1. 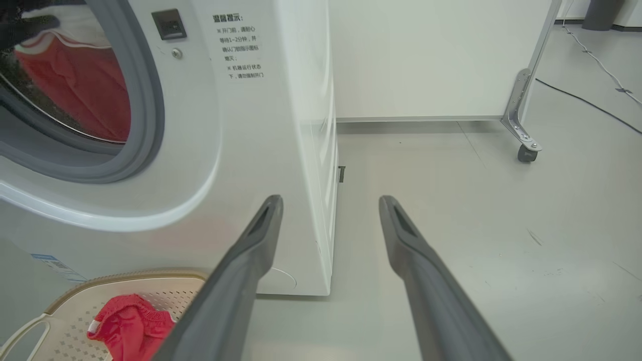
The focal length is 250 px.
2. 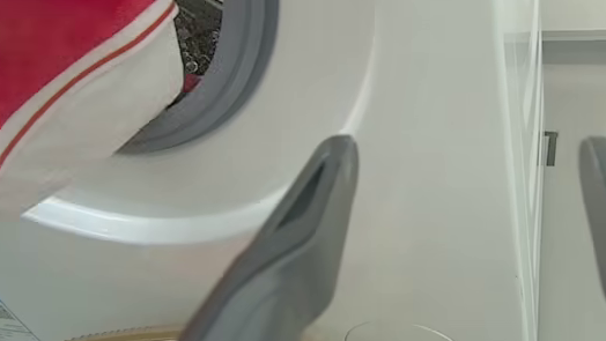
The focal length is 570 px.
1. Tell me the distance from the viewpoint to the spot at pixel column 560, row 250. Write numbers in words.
sixty-two centimetres
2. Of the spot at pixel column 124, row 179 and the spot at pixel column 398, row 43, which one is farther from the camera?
the spot at pixel column 124, row 179
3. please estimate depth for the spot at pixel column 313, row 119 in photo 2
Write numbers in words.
thirty-seven centimetres
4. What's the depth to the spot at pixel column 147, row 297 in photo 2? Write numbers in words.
fifty-four centimetres
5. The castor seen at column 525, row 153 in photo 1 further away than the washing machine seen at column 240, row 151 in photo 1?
yes
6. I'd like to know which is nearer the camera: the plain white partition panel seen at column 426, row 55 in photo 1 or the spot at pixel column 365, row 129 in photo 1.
the plain white partition panel seen at column 426, row 55 in photo 1
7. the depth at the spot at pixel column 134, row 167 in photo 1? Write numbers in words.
twenty-eight centimetres
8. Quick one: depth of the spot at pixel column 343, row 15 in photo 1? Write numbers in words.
sixty-five centimetres
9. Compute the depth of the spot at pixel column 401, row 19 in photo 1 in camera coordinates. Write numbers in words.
sixty-four centimetres
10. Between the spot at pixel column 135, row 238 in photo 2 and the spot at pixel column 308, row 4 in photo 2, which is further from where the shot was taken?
the spot at pixel column 135, row 238 in photo 2
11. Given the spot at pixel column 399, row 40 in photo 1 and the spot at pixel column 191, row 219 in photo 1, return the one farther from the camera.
the spot at pixel column 399, row 40 in photo 1
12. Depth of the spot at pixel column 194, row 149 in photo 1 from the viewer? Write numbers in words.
twenty-six centimetres
